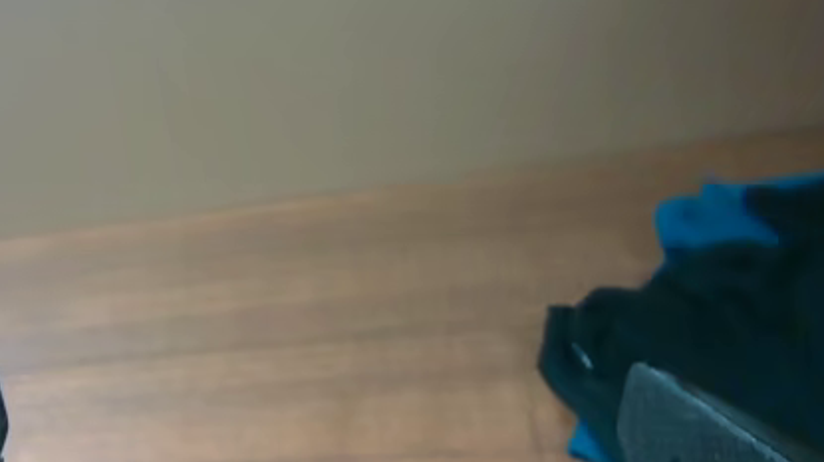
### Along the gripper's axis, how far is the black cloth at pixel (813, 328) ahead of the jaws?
Estimated 7.8 inches.

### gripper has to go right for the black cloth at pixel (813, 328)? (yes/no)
Yes

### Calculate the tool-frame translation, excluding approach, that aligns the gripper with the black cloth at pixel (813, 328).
It's 10.0 inches to the right and 5.9 inches down in the gripper's frame.

